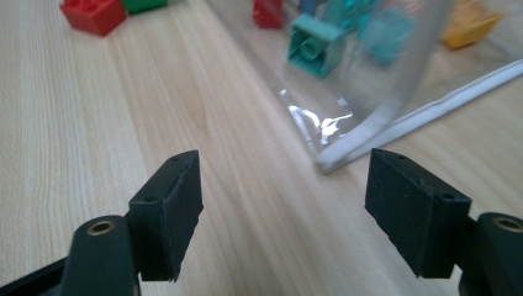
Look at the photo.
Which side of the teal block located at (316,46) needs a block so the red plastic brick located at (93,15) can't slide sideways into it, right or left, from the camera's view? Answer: Left
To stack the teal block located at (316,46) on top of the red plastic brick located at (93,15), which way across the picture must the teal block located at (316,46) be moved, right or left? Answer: Left
